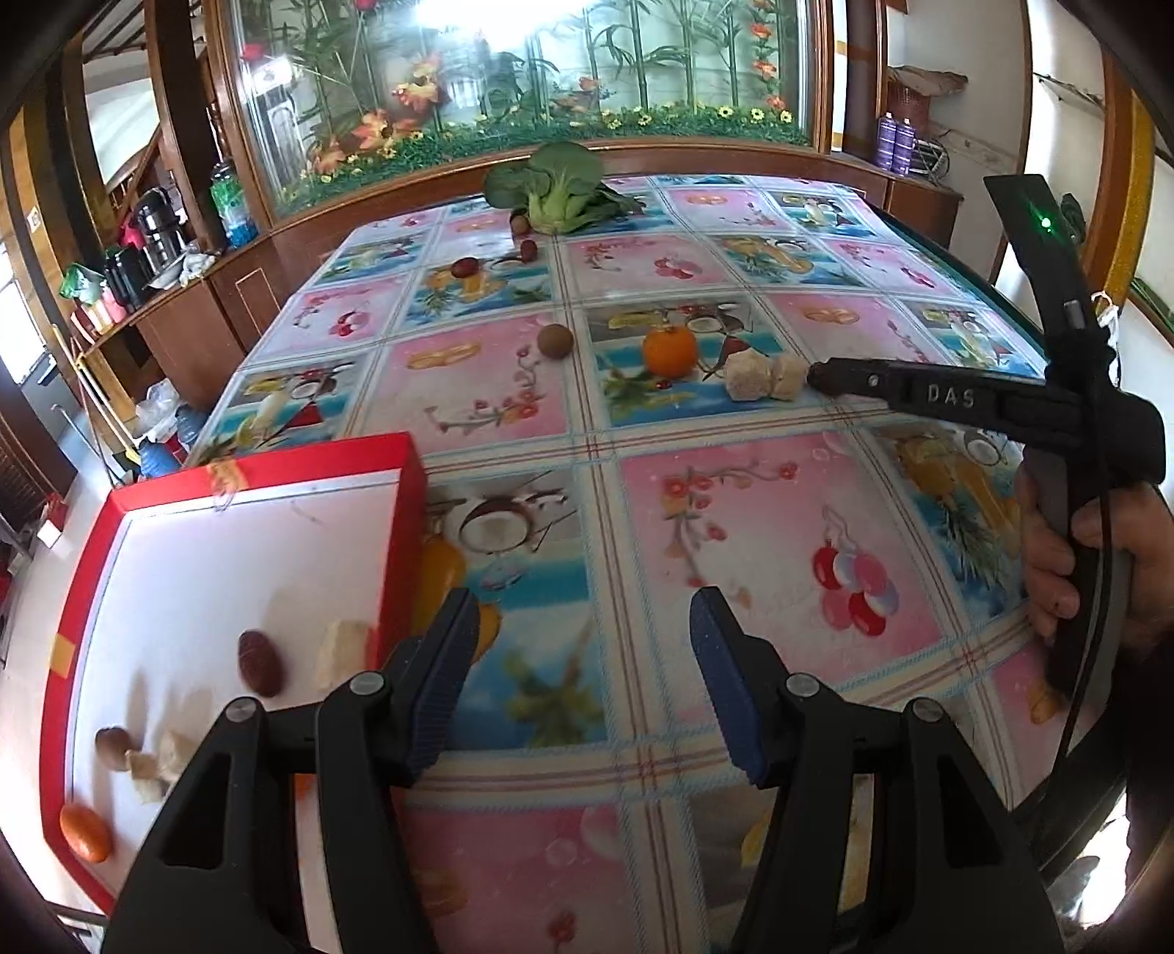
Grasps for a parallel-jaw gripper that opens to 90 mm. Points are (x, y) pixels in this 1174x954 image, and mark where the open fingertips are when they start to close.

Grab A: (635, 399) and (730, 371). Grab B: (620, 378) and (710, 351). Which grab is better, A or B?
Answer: B

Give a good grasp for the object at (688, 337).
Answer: [[627, 388], [709, 348]]

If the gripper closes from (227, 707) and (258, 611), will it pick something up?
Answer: No

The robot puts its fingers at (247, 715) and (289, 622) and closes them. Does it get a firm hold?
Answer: Yes

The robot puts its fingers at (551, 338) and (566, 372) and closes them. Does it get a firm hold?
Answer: Yes

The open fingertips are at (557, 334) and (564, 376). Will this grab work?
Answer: Yes

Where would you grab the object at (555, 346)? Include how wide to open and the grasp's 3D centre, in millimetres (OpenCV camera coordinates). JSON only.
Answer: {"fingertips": [[520, 360], [591, 343]], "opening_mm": 46, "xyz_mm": [-16, -83, 276]}

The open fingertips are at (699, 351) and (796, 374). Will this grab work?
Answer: No

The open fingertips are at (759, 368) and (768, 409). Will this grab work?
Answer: Yes

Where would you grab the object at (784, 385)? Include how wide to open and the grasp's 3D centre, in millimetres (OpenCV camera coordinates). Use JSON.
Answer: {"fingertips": [[711, 378], [814, 401]], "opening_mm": 61, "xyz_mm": [101, -53, 235]}

